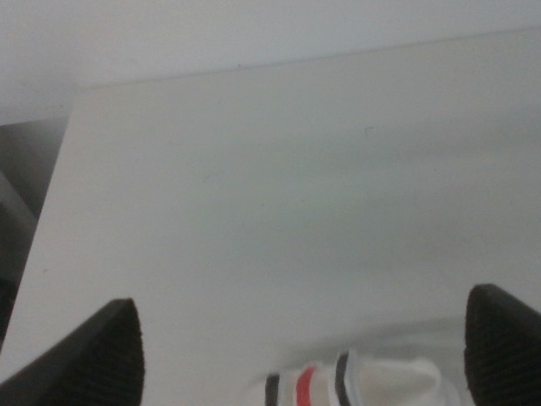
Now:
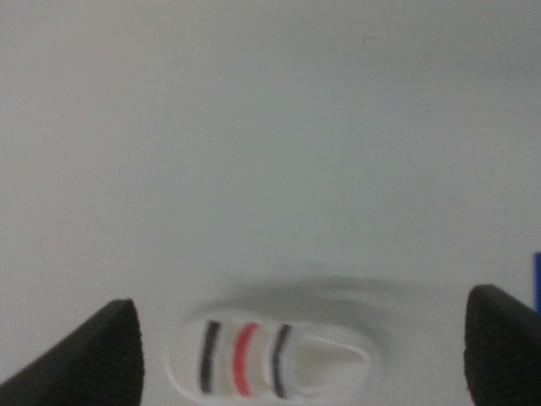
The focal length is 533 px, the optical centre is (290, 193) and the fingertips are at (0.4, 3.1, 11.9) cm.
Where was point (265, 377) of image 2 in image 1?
out of view
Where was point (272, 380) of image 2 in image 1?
[339, 405]
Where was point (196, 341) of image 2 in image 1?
[260, 400]
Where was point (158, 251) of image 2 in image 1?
[212, 330]
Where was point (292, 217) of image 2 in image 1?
[334, 278]
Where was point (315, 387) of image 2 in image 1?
out of view
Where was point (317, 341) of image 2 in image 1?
[380, 367]
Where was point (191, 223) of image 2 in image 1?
[239, 300]
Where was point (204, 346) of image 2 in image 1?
[267, 400]
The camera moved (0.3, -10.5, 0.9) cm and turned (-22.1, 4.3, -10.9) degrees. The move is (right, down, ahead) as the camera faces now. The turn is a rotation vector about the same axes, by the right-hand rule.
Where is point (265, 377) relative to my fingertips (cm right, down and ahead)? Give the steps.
In image 1: out of view, so can't triangulate
Depth by eye: about 30.7 cm
Right of the camera = (x - centre x) * depth / focal length = (265 - 290) * 30.7 / 533 = -1.4 cm
Down from the camera = (y - centre y) * depth / focal length = (377 - 193) * 30.7 / 533 = 10.6 cm
Offset = (right, down, depth) - fingertips = (-1.4, 10.6, 30.7) - (0.4, 3.1, 11.9) = (-1.8, 7.5, 18.8) cm
Between the fingers? no
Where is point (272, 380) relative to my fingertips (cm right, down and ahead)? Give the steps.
In image 1: (339, 405)
Lens distortion: small
With the camera's turn undone = (339, 405) rotated by (22.1, -4.3, 10.9) degrees = (277, 191)
Parallax in y = 191 - 380 = -189 px
Pixels from centre = 191 - 193 = -2 px
Depth = (focal length * move down - pixels from centre * move ahead) / parallax = (533 * (-10.5) - (-2) * 0.9) / (-189) = (-5596.5 - (-1.8)) / (-189) = -5594.7 / (-189) = 29.6 cm
Right of the camera = (x - centre x) * depth / focal length = (272 - 290) * 29.6 / 533 = -1.0 cm
Down from the camera = (y - centre y) * depth / focal length = (380 - 193) * 29.6 / 533 = 10.4 cm
Offset = (right, down, depth) - fingertips = (-1.0, 10.4, 29.6) - (0.4, 3.1, 11.9) = (-1.4, 7.3, 17.7) cm
Between the fingers? no
